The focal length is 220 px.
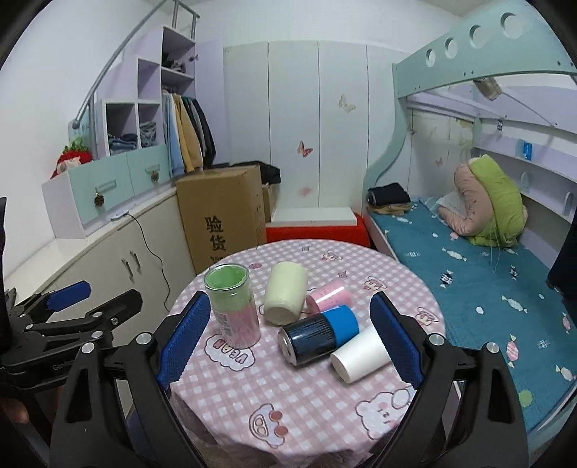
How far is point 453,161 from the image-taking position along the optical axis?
1558mm

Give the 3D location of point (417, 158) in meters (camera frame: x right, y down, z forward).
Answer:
(1.110, -0.650, 1.607)

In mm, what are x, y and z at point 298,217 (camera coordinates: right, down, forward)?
(71, -131, 1695)

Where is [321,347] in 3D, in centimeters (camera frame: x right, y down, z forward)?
(4.5, 15.8, 28.2)

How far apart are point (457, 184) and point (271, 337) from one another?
1.692 m

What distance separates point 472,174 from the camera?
3.660 ft

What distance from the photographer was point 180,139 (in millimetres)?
1178

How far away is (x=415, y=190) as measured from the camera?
173.0 centimetres

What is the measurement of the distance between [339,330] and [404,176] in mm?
1794

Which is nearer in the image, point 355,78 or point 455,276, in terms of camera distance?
point 455,276

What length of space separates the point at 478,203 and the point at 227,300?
59.99 inches

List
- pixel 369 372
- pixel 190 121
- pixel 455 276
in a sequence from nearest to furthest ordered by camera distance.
pixel 369 372, pixel 455 276, pixel 190 121

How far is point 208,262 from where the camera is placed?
1336mm

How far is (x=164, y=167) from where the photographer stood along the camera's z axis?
1.170m

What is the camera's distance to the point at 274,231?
5.189 feet

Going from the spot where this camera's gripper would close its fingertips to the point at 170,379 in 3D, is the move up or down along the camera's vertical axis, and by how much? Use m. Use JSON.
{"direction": "down", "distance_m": 0.017}

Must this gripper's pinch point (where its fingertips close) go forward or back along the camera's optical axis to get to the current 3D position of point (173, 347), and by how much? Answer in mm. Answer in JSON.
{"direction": "back", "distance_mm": 59}

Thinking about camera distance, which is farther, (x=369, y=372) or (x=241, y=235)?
(x=241, y=235)

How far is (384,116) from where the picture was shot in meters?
1.496

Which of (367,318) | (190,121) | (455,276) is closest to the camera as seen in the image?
(367,318)

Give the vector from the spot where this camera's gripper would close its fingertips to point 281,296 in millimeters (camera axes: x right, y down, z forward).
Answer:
(-12, 65, 227)

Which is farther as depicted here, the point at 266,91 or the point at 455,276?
the point at 266,91

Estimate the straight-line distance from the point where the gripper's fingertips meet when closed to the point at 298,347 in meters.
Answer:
0.183

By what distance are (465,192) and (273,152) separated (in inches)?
59.18

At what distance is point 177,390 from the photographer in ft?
0.802

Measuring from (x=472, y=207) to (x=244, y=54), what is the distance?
6.660 ft

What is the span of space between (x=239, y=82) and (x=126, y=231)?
4.642 feet
